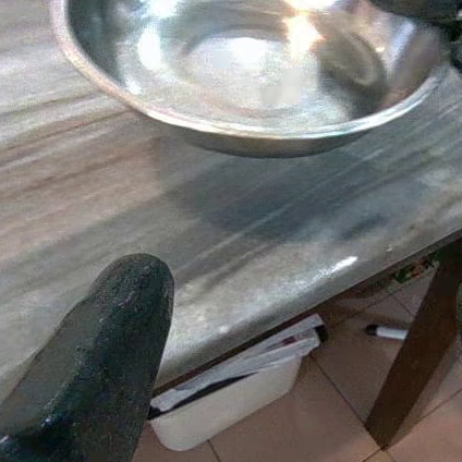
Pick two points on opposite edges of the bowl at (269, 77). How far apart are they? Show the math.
Real size ≈ 13.3 cm
Edges: (88, 77), (441, 77)
Apparent size = 441 − 88 = 353 px
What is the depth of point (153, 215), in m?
0.20
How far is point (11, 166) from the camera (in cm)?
21.7
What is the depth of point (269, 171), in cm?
23.0
